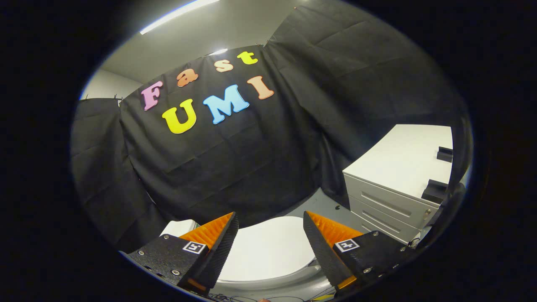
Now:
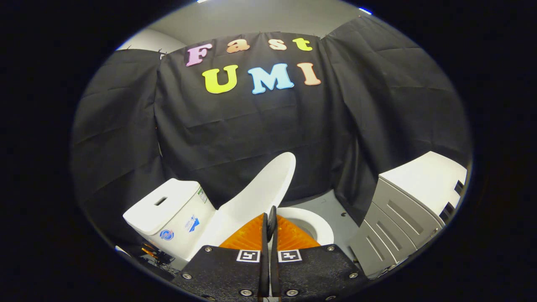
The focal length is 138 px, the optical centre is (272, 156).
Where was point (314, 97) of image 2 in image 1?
[272, 109]
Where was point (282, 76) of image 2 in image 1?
[235, 98]
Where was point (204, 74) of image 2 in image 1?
[163, 115]
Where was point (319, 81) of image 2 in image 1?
[271, 92]
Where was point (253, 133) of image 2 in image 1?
[227, 160]
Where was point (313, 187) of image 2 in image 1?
[299, 192]
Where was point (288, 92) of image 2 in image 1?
[246, 113]
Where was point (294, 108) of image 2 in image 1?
[256, 125]
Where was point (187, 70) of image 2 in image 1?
[147, 115]
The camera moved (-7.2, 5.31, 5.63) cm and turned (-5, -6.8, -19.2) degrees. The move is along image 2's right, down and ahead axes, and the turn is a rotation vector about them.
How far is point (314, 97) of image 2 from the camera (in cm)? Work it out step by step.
Match in image 1: (272, 109)
Lens distortion: too large to triangulate
Estimated depth ≈ 106.4 cm
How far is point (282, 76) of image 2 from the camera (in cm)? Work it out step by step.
Match in image 1: (235, 98)
Lens distortion: too large to triangulate
Estimated depth ≈ 102.0 cm
